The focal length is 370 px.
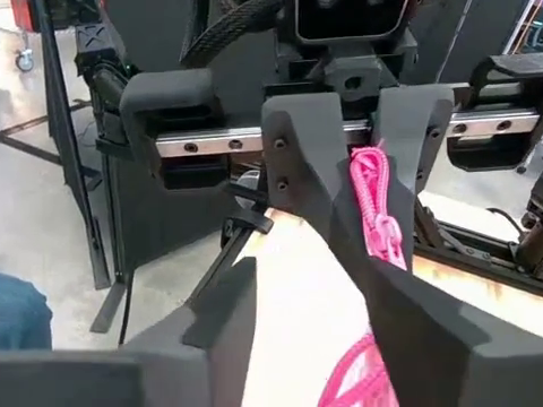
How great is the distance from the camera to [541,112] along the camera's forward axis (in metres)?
0.157

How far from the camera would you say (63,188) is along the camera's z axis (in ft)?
6.067

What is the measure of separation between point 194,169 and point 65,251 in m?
1.561

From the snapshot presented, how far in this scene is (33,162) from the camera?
6.537ft

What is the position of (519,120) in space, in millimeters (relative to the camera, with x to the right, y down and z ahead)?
(109, -37, 159)

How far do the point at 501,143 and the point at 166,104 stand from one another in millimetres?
162

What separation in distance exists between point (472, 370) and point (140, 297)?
55.63 inches

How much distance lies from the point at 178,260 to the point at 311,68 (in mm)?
1448

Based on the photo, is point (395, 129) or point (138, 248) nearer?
point (395, 129)

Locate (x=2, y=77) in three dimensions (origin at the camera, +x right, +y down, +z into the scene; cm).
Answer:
(-208.6, -97.9, 282.1)

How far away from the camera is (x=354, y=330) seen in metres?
0.365

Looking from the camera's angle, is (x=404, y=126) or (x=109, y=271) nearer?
(x=404, y=126)

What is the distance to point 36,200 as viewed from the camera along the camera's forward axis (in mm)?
1738

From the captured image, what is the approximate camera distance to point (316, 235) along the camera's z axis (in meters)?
0.478

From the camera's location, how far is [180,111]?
15.9 centimetres

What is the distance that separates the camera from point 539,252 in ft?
1.463

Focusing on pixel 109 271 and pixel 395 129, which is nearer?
pixel 395 129
